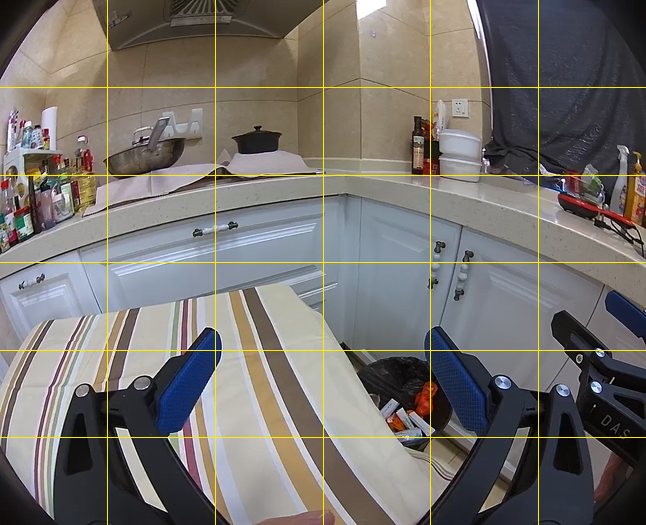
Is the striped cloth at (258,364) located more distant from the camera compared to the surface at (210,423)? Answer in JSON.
{"result": true}

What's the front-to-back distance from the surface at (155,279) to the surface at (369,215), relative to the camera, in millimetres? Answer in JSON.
{"result_mm": 183}

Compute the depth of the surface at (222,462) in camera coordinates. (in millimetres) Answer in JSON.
{"result_mm": 191}

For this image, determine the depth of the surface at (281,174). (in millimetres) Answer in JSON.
{"result_mm": 663}

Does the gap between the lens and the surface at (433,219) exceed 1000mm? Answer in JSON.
{"result": false}

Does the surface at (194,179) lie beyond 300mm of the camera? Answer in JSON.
{"result": true}

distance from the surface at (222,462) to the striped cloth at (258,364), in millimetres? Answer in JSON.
{"result_mm": 166}

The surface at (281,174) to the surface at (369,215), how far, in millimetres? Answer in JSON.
{"result_mm": 282}

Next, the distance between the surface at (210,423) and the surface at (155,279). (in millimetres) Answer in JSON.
{"result_mm": 452}

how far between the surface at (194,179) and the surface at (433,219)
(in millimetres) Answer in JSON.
{"result_mm": 596}

